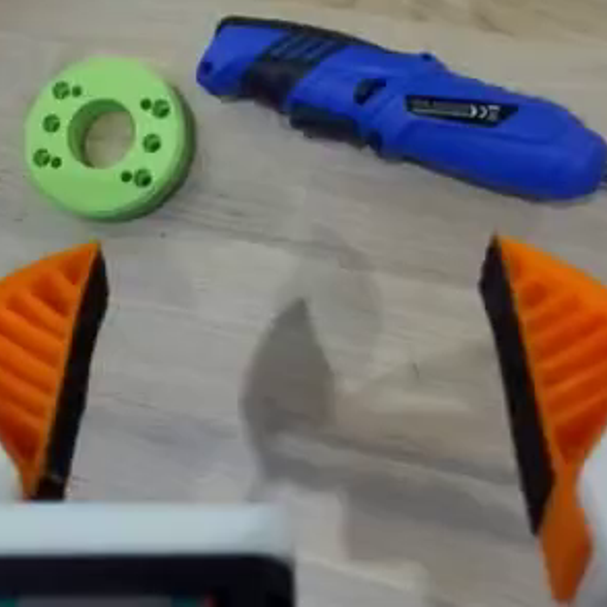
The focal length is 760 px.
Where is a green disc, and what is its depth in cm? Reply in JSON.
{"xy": [108, 83], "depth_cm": 40.4}
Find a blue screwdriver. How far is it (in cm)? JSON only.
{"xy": [378, 98], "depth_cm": 36.2}
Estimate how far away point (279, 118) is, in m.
0.410
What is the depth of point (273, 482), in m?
0.375
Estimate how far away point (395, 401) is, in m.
0.375
